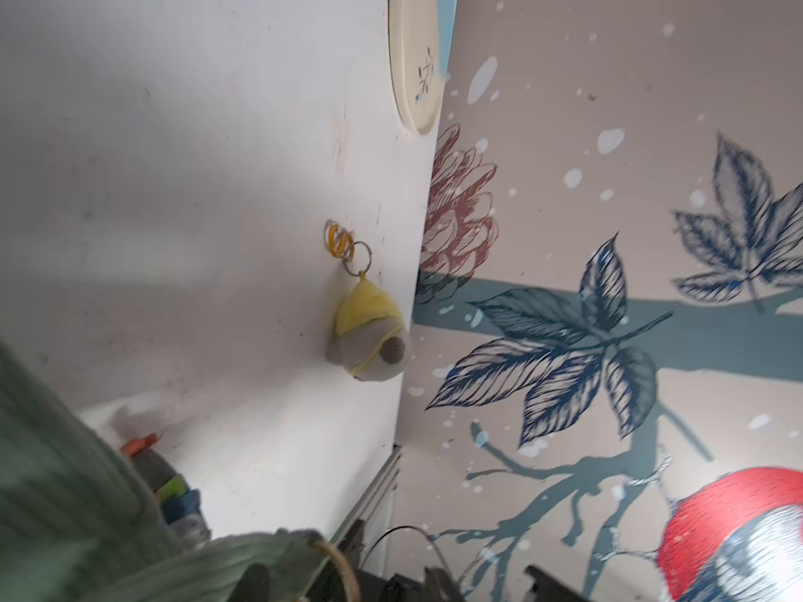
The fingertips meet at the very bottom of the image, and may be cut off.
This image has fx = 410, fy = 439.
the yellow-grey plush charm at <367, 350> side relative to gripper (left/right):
Right
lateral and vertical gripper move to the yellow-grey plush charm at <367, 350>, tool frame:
14 millimetres right, then 60 millimetres down
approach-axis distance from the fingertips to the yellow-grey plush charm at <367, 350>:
235 millimetres
